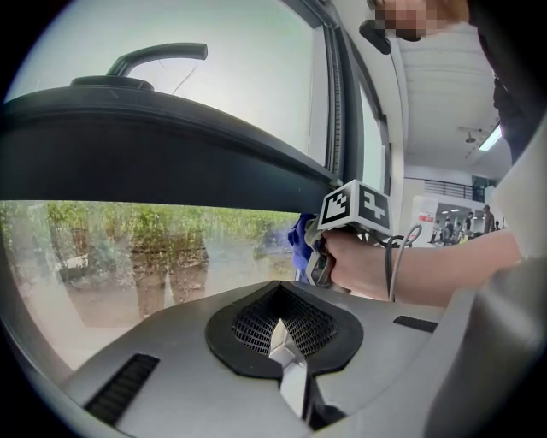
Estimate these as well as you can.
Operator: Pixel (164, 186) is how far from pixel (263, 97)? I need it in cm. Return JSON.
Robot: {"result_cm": 21.9}
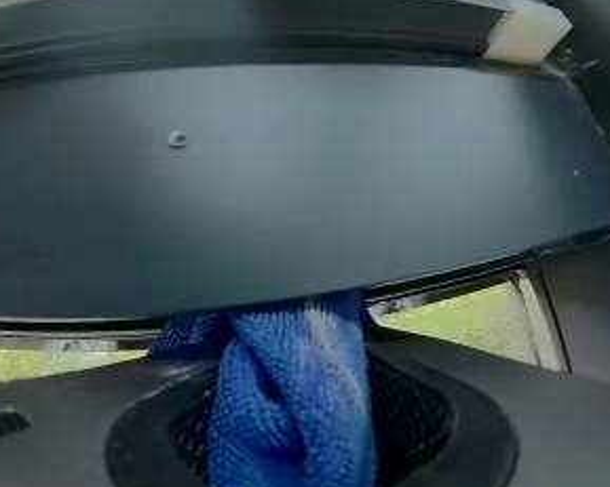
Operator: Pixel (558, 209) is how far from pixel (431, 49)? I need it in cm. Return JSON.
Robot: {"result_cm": 6.3}
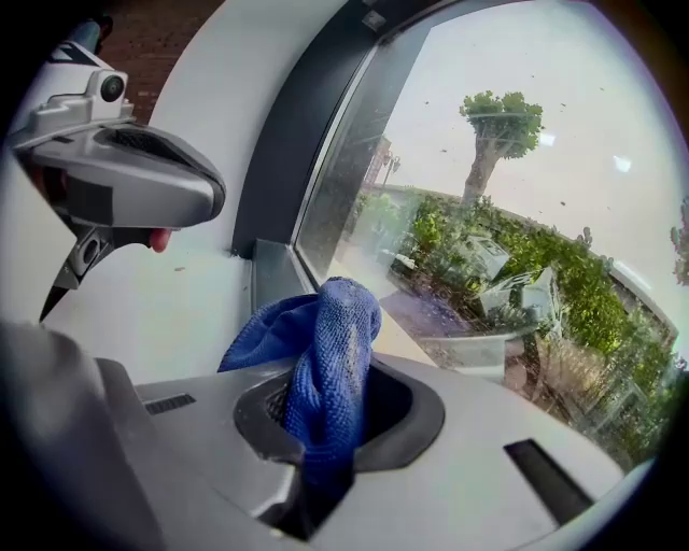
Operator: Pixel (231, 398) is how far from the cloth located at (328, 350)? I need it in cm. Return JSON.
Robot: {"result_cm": 4.8}
